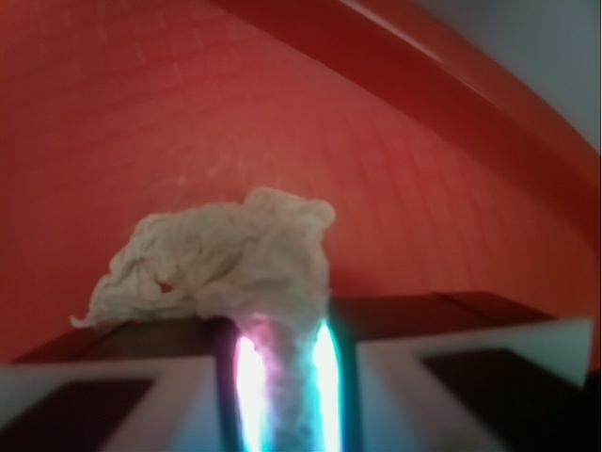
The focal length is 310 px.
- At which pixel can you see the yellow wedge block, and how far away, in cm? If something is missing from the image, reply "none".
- none
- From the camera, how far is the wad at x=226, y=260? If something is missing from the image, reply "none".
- About 7.5 cm.
